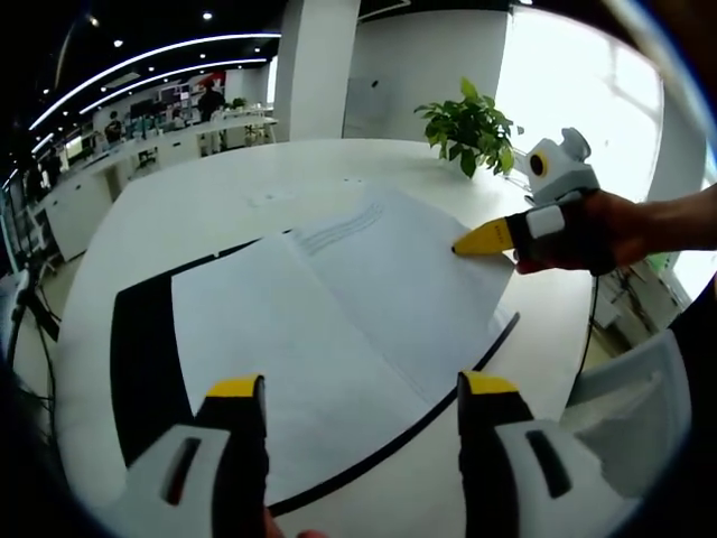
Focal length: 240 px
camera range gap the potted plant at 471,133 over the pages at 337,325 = 409 mm.
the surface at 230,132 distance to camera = 3507 mm.
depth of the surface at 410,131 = 2539 mm.
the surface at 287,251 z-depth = 304 mm.
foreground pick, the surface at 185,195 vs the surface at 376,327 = The surface at 376,327.
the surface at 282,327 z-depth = 219 mm.
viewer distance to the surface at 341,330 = 224 mm.
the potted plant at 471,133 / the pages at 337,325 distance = 763 mm.
